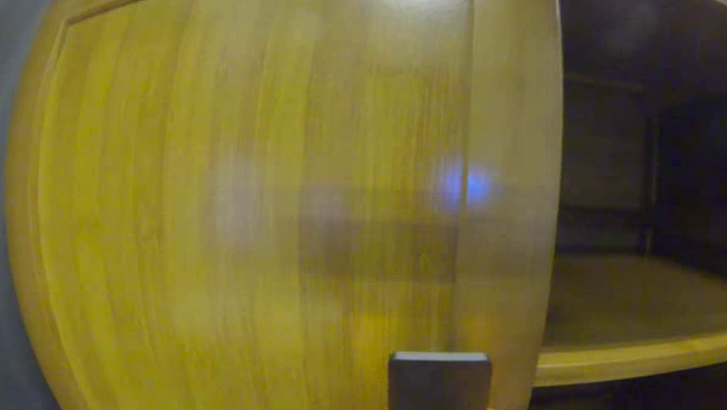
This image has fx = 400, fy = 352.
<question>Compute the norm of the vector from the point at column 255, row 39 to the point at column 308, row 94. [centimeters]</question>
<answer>3.0 cm.</answer>
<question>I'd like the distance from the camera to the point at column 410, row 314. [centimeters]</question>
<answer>11.4 cm.</answer>
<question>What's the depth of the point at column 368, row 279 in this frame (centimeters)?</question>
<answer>11.6 cm.</answer>
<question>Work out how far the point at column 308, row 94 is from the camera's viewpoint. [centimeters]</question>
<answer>10.9 cm.</answer>
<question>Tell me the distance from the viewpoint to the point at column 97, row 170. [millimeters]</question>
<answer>125 mm.</answer>
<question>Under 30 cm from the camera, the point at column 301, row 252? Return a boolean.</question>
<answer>True</answer>
